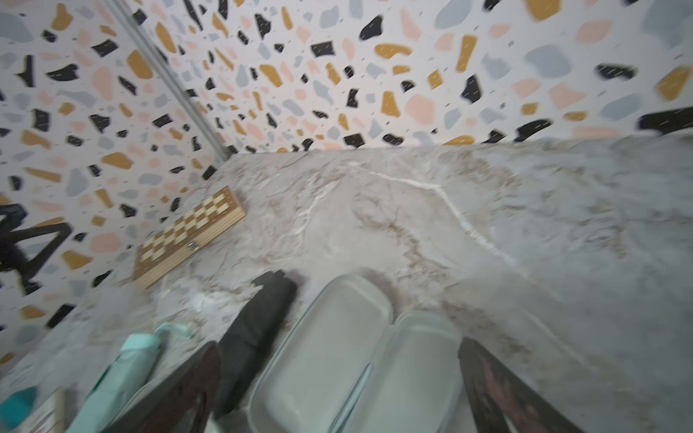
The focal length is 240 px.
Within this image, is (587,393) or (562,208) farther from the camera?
(562,208)

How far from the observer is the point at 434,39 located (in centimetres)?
39.0

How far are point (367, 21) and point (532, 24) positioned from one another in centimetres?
24.1

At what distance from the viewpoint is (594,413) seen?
187 millimetres

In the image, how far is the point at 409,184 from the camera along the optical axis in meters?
0.43

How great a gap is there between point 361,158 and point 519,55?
30.3cm

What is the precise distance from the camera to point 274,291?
13.41 inches

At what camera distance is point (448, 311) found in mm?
273

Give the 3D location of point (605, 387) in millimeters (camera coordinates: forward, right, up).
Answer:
(194, 211, -129)

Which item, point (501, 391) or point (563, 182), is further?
point (563, 182)

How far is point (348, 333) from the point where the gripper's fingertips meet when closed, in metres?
0.21

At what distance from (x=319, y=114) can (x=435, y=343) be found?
517 millimetres

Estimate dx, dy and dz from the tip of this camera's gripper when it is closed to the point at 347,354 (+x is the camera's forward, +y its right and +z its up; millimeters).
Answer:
(184, 6, -99)

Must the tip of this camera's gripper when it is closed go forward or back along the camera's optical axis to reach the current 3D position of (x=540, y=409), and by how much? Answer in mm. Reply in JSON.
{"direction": "back", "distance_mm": 33}

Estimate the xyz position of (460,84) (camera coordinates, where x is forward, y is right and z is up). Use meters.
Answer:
(0.417, 0.205, 0.209)

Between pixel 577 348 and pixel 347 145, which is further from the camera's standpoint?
pixel 347 145

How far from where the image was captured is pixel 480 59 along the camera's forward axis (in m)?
0.38

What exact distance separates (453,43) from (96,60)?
821 millimetres

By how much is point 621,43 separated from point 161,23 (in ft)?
2.94

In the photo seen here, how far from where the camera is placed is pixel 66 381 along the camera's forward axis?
403mm

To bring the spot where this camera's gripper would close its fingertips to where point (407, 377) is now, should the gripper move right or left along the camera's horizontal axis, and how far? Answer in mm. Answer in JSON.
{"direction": "right", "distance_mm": 65}

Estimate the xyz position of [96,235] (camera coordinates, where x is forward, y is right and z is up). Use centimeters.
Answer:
(62.9, -63.6, -4.9)

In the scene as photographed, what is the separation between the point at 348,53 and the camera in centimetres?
46.5

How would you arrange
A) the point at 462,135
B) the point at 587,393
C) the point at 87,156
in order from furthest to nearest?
the point at 87,156 → the point at 462,135 → the point at 587,393

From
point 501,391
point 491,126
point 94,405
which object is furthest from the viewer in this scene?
point 491,126

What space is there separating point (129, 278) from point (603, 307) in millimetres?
790

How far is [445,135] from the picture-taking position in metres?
0.49
